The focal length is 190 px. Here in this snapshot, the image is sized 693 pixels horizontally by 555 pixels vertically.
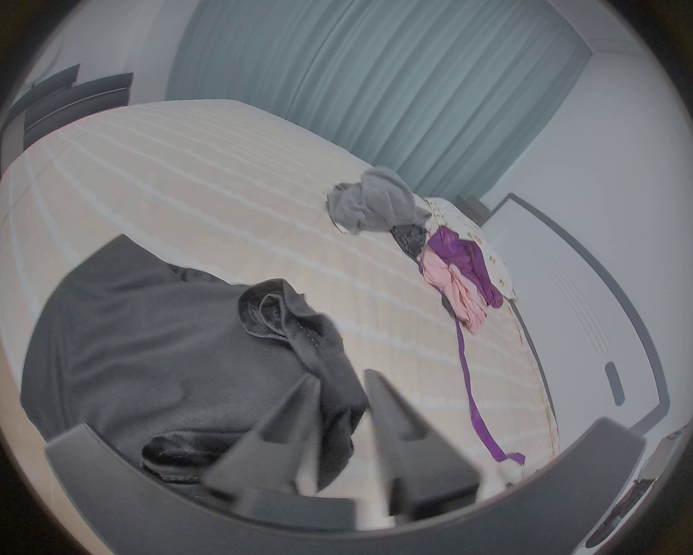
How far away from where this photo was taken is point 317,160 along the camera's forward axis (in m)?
0.59

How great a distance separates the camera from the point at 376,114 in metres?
1.07

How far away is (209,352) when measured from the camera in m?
0.12

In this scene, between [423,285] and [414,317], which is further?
[423,285]

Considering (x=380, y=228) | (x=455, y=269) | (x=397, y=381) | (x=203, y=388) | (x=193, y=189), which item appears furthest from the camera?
(x=380, y=228)

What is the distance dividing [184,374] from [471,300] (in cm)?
48.7

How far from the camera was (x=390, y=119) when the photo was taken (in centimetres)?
107.7

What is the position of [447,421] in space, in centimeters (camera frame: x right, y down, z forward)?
(14.2, 20.1, 20.0)

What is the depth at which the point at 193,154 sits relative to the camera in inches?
11.27

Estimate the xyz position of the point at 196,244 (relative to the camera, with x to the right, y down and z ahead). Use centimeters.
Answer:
(-18.1, -4.0, 18.9)

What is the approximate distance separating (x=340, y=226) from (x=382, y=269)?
0.12 m

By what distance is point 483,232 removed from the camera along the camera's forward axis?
1084 mm

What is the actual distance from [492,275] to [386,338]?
73.0cm

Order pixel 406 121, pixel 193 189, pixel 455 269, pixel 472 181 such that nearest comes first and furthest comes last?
pixel 193 189 → pixel 455 269 → pixel 406 121 → pixel 472 181

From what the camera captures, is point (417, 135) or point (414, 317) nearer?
point (414, 317)

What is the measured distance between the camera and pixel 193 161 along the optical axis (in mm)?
273

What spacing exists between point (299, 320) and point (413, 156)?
5.042 ft

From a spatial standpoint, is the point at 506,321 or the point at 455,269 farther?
the point at 506,321

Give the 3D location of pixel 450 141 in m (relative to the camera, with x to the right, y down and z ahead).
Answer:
(0.773, -1.009, 1.081)

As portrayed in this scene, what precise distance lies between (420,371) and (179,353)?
0.900 feet

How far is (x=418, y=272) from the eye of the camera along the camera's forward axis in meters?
0.42

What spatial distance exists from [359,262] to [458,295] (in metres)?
0.25

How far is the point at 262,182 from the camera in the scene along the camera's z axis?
0.34 meters
